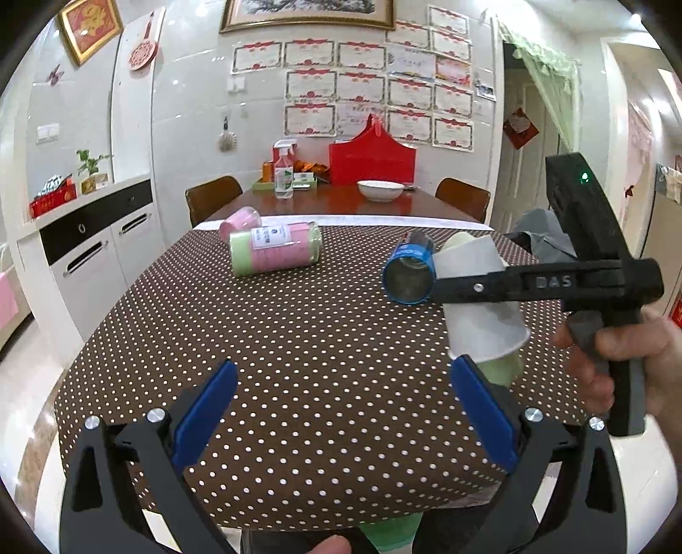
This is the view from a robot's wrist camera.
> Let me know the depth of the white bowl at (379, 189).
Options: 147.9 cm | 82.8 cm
82.8 cm
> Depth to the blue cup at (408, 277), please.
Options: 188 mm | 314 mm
314 mm
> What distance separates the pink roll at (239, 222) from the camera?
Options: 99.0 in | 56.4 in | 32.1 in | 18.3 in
18.3 in
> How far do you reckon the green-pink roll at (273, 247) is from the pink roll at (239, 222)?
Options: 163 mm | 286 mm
163 mm
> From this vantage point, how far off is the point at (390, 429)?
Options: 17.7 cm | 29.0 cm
17.7 cm
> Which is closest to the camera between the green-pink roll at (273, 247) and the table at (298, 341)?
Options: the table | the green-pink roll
the table
